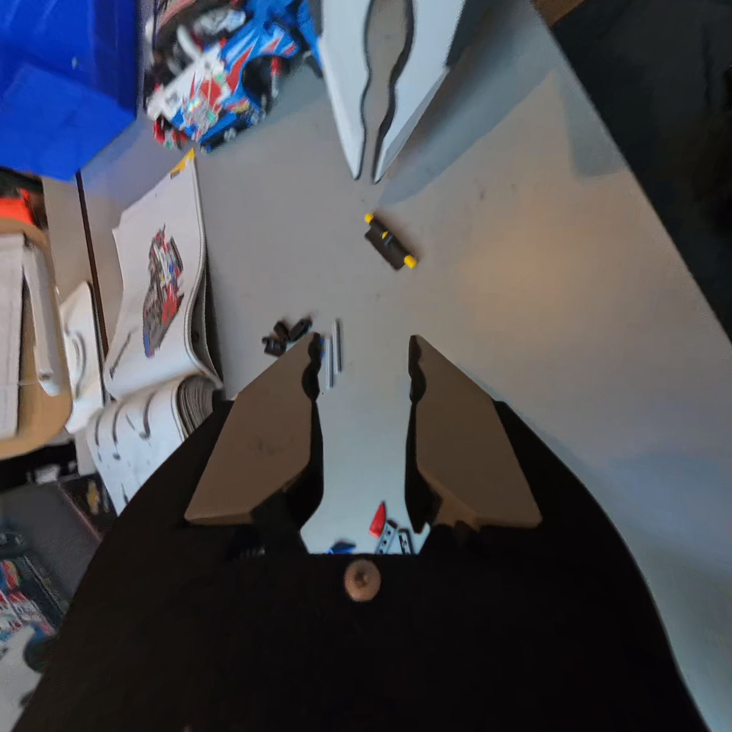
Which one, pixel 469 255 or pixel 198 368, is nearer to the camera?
pixel 469 255

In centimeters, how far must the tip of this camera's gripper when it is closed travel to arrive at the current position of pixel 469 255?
8.9

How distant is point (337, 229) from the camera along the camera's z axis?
23.9cm

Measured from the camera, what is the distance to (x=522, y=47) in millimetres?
171

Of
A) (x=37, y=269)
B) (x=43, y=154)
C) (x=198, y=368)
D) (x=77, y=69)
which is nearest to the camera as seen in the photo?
(x=198, y=368)

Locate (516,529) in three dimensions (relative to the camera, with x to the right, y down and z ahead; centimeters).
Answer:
(3.0, 3.2, 6.1)

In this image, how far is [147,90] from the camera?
0.326 meters

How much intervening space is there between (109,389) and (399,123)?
0.426 m

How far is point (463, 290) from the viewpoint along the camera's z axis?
18.9 centimetres

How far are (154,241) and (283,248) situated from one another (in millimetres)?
230

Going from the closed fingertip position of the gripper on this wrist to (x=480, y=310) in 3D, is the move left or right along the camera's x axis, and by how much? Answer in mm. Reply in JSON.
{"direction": "right", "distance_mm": 68}

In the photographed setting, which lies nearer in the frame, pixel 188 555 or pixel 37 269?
pixel 188 555

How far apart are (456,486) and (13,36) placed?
0.886 m

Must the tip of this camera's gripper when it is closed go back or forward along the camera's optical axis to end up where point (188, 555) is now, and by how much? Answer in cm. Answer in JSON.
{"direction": "back", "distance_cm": 9.6}

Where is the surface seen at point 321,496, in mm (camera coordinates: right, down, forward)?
(-12, 34, 79)

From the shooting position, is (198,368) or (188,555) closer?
(188,555)

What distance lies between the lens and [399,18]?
21.0 centimetres

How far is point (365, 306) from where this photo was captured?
0.739 feet

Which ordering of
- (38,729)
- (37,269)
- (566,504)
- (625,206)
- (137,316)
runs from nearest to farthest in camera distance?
(38,729) < (566,504) < (625,206) < (137,316) < (37,269)

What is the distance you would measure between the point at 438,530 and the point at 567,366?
0.140 metres

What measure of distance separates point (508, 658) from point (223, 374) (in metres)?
0.317

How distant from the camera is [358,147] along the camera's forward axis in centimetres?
17.6

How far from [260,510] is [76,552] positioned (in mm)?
524

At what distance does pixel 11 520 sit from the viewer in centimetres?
35.7

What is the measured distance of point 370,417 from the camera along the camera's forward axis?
0.730ft

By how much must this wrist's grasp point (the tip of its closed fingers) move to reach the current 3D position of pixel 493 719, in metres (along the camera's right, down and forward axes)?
(0.016, 0.058, -0.115)

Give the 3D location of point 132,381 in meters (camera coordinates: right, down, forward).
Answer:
(-0.266, 0.018, 0.349)
